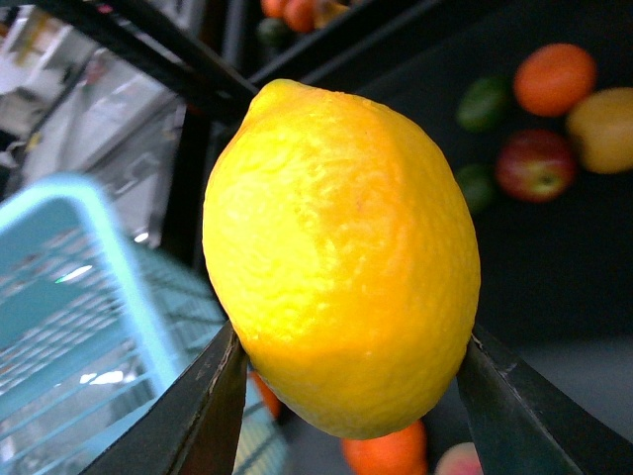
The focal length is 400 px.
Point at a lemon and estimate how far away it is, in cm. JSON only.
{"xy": [342, 257], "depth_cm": 6.8}
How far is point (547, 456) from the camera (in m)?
0.065
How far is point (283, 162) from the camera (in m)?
0.071
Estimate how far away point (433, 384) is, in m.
0.079
